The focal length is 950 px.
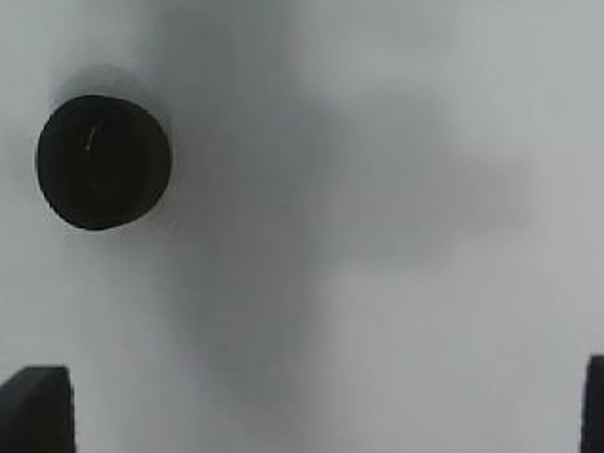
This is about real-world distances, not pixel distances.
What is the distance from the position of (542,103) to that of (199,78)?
120 millimetres

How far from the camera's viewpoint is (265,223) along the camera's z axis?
0.34 meters

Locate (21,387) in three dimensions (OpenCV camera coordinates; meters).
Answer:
(-0.032, 0.018, 0.109)

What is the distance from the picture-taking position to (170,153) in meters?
0.34

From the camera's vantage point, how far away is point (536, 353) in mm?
314

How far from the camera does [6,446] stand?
98 mm

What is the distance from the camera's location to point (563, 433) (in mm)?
314

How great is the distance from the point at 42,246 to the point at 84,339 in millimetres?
39

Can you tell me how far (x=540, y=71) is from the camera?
303 millimetres

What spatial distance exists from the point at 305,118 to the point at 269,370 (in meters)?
0.09

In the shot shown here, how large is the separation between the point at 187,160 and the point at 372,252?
0.07m

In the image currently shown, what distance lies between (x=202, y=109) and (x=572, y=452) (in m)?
0.17

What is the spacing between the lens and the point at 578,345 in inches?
12.16

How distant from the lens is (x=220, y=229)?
13.60 inches

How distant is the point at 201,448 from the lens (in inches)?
14.07

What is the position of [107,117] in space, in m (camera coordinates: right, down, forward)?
(-0.064, -0.036, 0.315)

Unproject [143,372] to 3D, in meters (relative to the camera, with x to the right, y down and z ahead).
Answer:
(-0.059, 0.054, 0.361)
